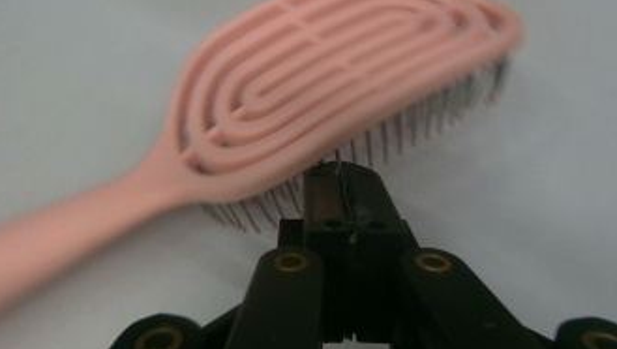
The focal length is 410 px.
**Distance of the spot at pixel <460, 273> from the lens?**
70 millimetres

**Distance of the spot at pixel <434, 181> from the lens?**
146 millimetres

**Distance of the spot at pixel <582, 91> from the lens?**
162 millimetres

**Distance of the spot at pixel <554, 280> from the lens?**
131 millimetres

**Distance of the spot at pixel <38, 344> from the lens?**
122 millimetres

**Distance of the spot at pixel <407, 271> from the lens?**
70 millimetres

